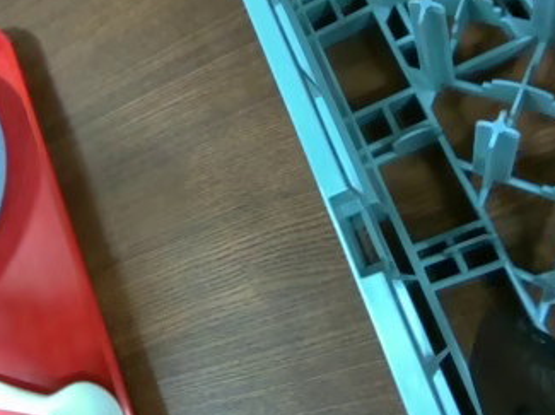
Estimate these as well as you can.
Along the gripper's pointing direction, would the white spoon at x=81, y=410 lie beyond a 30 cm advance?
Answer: No.
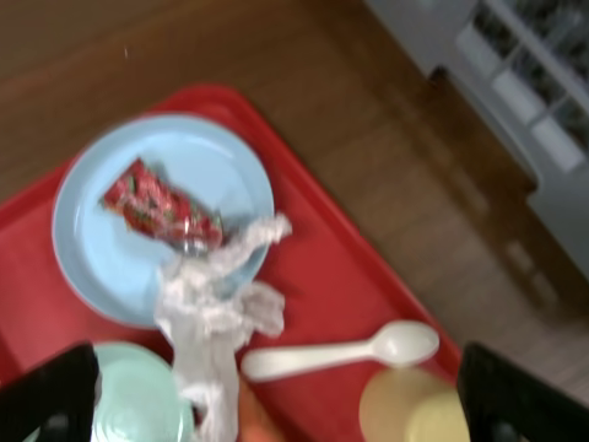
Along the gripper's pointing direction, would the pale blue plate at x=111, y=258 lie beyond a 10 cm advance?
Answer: Yes.
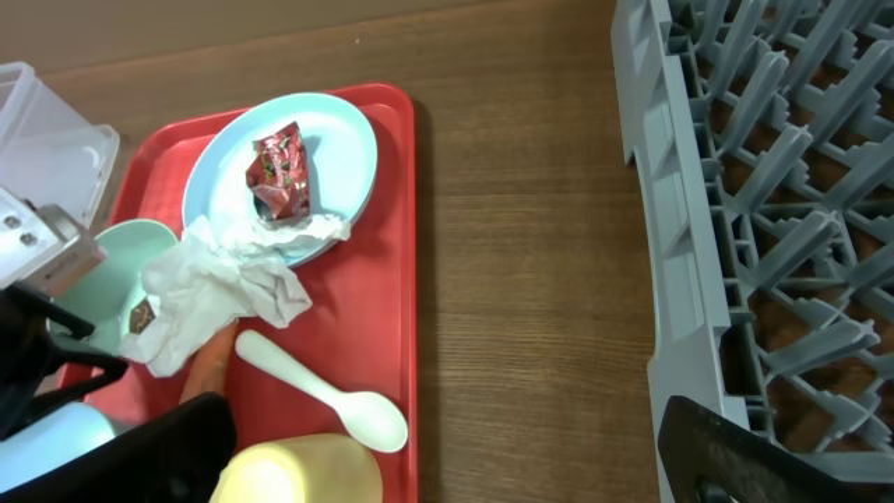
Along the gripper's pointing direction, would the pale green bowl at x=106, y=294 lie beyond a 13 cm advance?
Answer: Yes.
